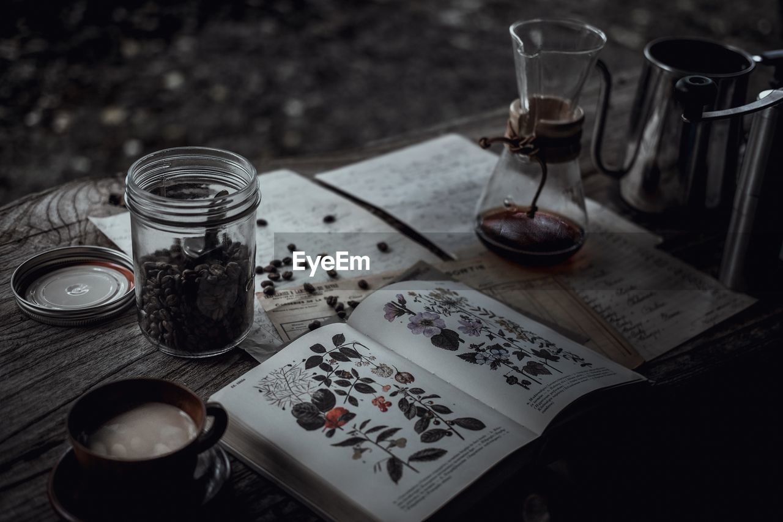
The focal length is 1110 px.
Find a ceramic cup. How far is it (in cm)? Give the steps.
Position in the image: (127, 401)
Edge pixels: (69, 432), (224, 430)
Size in pixels = √((224 - 69)² + (432 - 430)²) = 155 px
Real size ≈ 9.7 cm
Distance = focal length × real size / size in pixels = 1110 × 9.7 / 155 = 69.5 cm
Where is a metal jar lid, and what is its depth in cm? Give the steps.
Position in the image: (73, 285)
Edge pixels: (14, 290), (133, 281)
Size in pixels = √((133 - 14)² + (290 - 281)²) = 119 px
Real size ≈ 9.4 cm
Distance = focal length × real size / size in pixels = 1110 × 9.4 / 119 = 87.7 cm
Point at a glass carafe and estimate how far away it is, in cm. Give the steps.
Position in the image: (542, 147)
Edge pixels: (525, 262), (558, 19)
Size in pixels = √((558 - 525)² + (262 - 19)²) = 245 px
Real size ≈ 20.9 cm
Distance = focal length × real size / size in pixels = 1110 × 20.9 / 245 = 94.7 cm
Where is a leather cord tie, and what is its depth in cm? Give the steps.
Position in the image: (523, 150)
Edge pixels: (506, 126), (537, 211)
Size in pixels = √((537 - 506)² + (211 - 126)²) = 90 px
Real size ≈ 7.5 cm
Distance = focal length × real size / size in pixels = 1110 × 7.5 / 90 = 92.5 cm
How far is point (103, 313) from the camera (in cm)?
84.5
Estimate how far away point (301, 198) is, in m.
1.046
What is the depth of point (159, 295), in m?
0.790
